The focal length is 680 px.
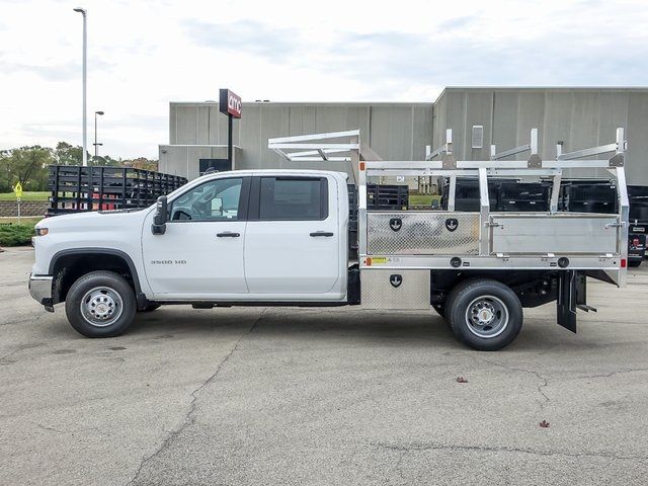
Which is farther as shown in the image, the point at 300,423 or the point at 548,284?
the point at 548,284

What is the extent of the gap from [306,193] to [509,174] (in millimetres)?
2332

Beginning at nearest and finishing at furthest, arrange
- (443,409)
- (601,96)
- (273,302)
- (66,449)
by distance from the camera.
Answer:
(66,449)
(443,409)
(273,302)
(601,96)

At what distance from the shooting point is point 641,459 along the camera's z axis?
4520mm

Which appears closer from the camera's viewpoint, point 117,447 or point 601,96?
point 117,447

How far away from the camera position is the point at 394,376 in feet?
21.4

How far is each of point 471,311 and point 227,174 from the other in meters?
3.22

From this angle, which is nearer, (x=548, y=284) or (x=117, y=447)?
(x=117, y=447)

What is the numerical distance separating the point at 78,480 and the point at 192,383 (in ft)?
7.02

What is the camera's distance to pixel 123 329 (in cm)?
808

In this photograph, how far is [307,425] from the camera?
5.13 meters

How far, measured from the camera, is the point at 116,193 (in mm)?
17547

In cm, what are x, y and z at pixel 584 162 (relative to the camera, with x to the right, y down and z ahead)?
(278, -86, 726)

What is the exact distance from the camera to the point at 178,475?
13.9ft

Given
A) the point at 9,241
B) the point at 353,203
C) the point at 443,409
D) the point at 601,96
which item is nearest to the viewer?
the point at 443,409

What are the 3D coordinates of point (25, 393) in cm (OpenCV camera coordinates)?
(-257, 130, 588)

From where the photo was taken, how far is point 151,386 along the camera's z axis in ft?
20.1

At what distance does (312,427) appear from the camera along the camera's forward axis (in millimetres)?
5090

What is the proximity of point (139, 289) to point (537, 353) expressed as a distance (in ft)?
15.1

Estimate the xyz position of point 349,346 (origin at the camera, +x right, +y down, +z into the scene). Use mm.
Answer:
(295, 1187, 7793)

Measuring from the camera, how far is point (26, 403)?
18.4 ft

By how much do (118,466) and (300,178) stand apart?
441 cm

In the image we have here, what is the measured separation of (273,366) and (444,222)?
2.42 m
